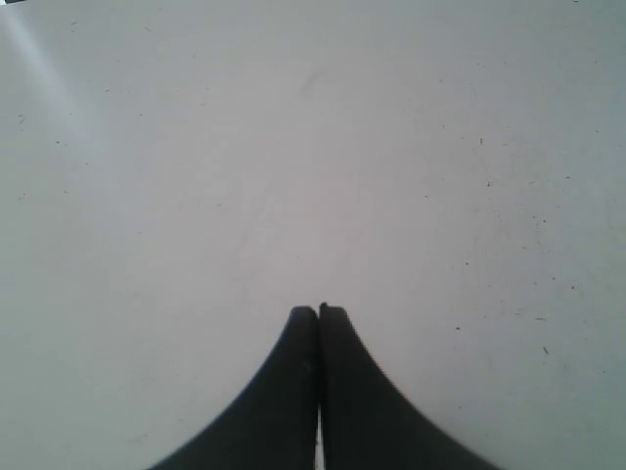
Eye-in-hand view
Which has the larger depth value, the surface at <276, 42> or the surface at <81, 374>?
The surface at <276, 42> is the more distant one.
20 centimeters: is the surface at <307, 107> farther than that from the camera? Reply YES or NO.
YES
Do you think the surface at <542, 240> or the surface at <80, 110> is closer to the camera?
Going with the surface at <542, 240>.
